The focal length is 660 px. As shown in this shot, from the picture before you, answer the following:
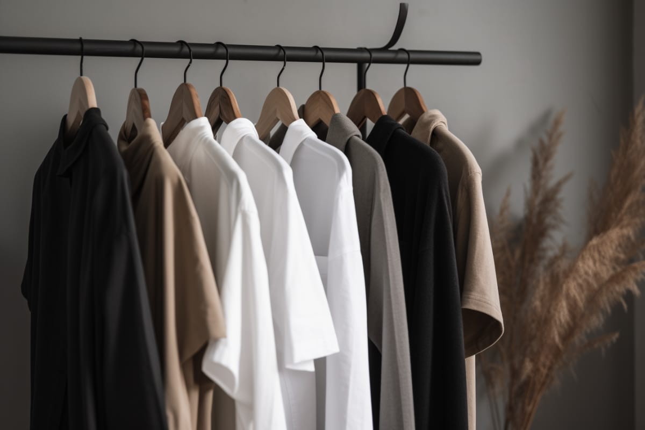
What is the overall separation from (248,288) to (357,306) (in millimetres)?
200

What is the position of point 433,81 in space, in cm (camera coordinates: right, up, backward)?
(38, 45, -223)

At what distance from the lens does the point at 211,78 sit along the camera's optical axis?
1.93 metres

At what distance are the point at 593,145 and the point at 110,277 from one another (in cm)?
201

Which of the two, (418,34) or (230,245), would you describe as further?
(418,34)

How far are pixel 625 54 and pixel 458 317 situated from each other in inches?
68.7

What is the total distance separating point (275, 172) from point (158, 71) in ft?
2.88

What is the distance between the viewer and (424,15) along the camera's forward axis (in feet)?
7.17

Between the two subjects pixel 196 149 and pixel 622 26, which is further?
pixel 622 26

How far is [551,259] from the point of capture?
2289 millimetres

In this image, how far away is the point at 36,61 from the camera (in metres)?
1.73

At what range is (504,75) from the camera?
91.4 inches

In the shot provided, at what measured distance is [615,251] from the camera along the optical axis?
2312 millimetres

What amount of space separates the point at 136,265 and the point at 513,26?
5.83ft

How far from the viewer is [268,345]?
107 centimetres

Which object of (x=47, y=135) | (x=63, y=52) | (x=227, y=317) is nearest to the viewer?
(x=227, y=317)

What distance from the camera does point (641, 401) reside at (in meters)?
2.50

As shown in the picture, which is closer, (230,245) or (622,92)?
(230,245)

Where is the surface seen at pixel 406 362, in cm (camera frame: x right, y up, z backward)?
(15, -26, -115)

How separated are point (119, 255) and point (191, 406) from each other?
28cm

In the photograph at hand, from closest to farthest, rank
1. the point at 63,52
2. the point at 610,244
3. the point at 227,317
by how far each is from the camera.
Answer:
1. the point at 227,317
2. the point at 63,52
3. the point at 610,244

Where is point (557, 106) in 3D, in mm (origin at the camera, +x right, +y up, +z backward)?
(858, 395, -2402)

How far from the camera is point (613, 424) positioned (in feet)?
8.26
